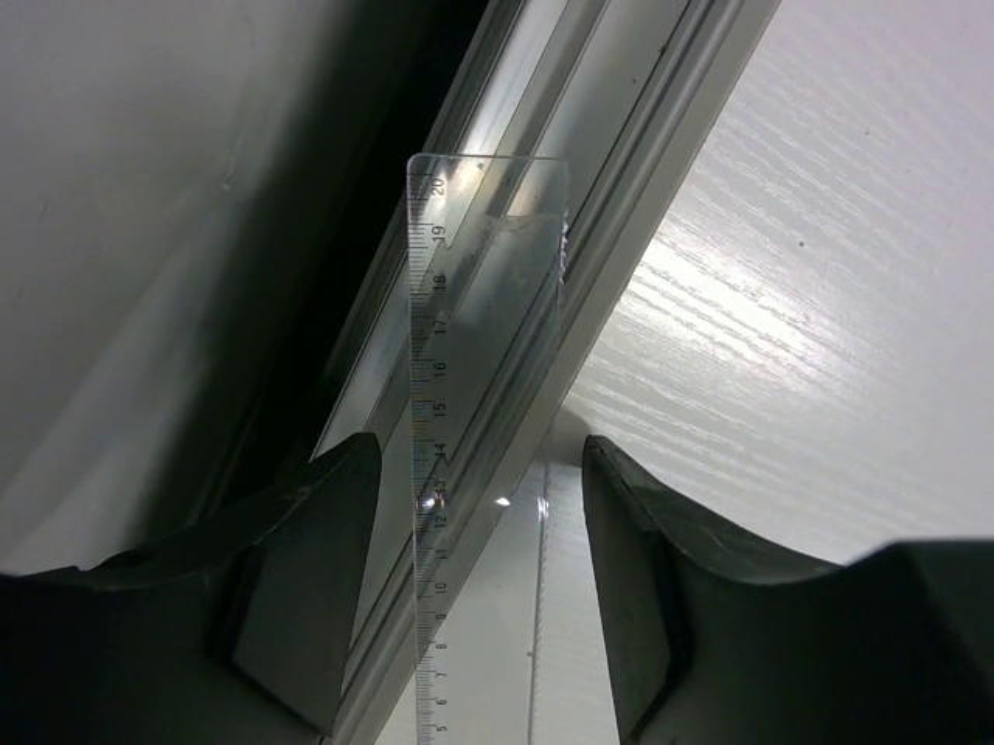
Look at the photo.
Q1. Work out how far the gripper fingertips are from the ruler.
a. 3.0 cm
b. 1.6 cm
c. 10.2 cm
d. 5.5 cm
A1. d

